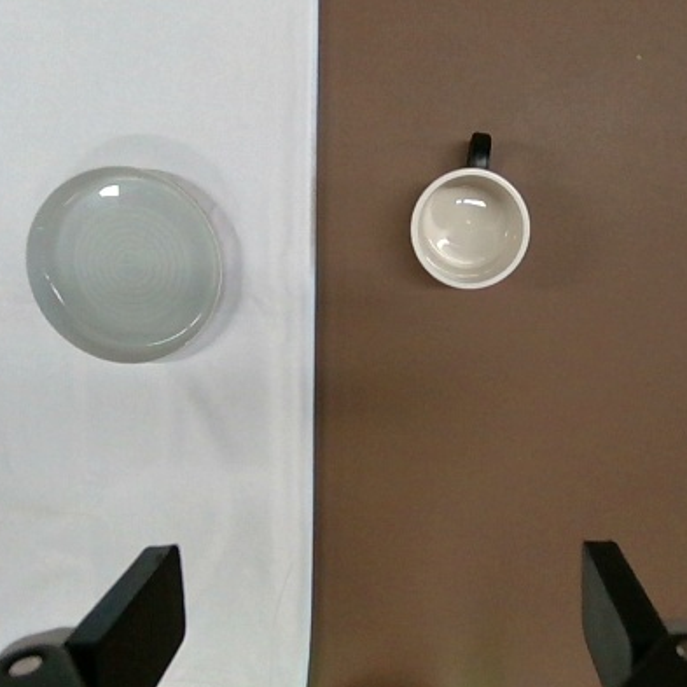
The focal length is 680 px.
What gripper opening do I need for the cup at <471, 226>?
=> Close to 10.0 centimeters.
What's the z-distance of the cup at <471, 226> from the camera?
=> I'd estimate 61.1 centimeters.
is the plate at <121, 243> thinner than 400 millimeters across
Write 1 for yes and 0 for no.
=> 1
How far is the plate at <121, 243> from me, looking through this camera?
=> 62.7 centimeters or so.
